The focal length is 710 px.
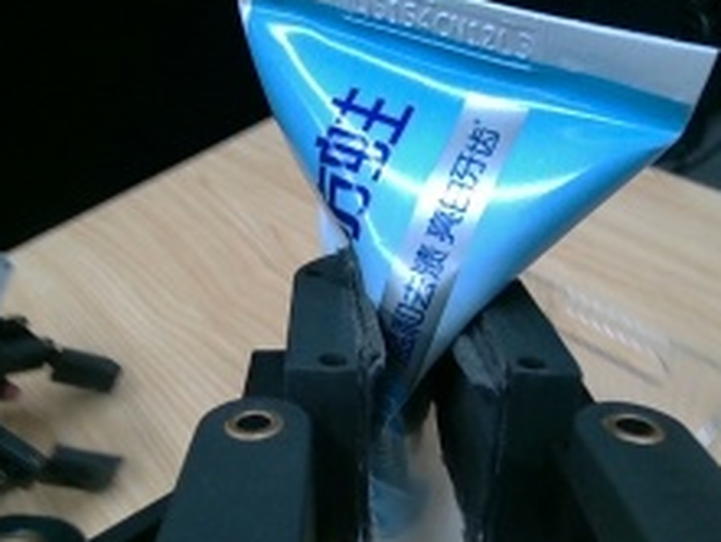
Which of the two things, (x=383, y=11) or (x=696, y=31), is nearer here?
(x=383, y=11)

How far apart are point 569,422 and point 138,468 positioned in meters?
0.364

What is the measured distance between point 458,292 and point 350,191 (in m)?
0.020

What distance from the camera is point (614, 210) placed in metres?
0.506

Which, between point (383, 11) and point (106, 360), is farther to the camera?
point (106, 360)

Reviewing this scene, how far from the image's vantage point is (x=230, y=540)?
0.182 ft

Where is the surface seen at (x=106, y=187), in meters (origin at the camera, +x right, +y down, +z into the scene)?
(-0.377, -0.123, 1.042)

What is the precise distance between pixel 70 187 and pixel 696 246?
84.3cm

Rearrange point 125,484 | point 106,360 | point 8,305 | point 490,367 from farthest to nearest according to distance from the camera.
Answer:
point 8,305 > point 106,360 > point 125,484 > point 490,367

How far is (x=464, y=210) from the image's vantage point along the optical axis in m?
0.087

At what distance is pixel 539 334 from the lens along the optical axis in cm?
8.3

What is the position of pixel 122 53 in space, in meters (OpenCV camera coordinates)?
(-0.329, -0.299, 0.975)

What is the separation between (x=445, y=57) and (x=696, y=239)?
1.414 feet

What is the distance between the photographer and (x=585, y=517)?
7.0cm

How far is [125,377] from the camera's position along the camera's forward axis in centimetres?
45.3

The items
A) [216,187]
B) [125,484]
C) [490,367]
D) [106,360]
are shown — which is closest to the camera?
[490,367]

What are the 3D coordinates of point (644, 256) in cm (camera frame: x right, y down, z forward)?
(18.3, -0.9, 46.4)

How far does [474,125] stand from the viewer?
0.288 feet

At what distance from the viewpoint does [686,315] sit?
0.418 m

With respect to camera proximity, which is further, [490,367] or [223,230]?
[223,230]

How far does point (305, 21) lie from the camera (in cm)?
9.9

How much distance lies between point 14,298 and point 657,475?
0.556 meters

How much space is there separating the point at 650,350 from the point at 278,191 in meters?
0.384
